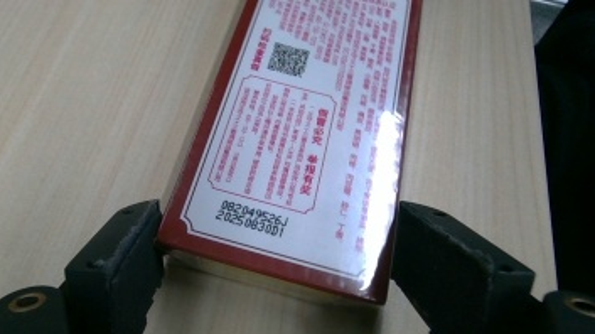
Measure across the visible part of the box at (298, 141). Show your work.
Physical size ≈ 5.7 cm
Endpoints: (198, 129), (402, 154)
Size in the image = sqrt((402 - 198)^2 + (154 - 129)^2) = 206 px
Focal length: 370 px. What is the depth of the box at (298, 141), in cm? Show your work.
Depth = focal length * physical size / size in the image = 370 * 5.7 / 206 = 10.2 cm
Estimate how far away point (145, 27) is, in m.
0.146
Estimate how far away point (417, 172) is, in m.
0.129
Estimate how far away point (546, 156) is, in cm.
22.3
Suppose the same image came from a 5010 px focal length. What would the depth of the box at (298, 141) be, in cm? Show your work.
Depth = focal length * physical size / size in the image = 5010 * 5.7 / 206 = 138.6 cm
